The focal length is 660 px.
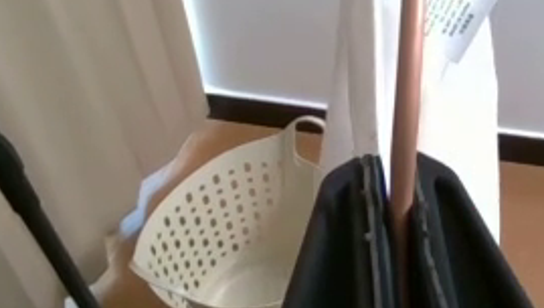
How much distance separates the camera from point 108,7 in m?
1.264

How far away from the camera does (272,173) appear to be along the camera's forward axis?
128.6 centimetres

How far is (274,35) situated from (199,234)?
0.491m

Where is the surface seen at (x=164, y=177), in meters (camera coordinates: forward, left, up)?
(1.592, 0.248, -0.059)

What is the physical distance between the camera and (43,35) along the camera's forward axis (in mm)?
1129

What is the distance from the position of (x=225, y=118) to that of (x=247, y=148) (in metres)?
0.474

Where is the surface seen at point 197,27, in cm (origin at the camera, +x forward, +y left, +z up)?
(157.0, 16.6, 29.0)

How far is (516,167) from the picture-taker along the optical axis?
1452mm

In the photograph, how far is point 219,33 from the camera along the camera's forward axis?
5.102 feet

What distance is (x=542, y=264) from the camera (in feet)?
4.083

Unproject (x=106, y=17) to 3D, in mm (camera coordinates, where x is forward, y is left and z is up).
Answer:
(1263, 298, 248)

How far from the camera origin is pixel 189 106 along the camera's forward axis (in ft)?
5.291

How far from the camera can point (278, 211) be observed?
4.337ft

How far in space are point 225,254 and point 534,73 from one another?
72.9 centimetres

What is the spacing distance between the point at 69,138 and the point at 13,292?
0.297 meters

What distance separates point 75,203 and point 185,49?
452mm

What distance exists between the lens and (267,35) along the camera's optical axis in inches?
59.27
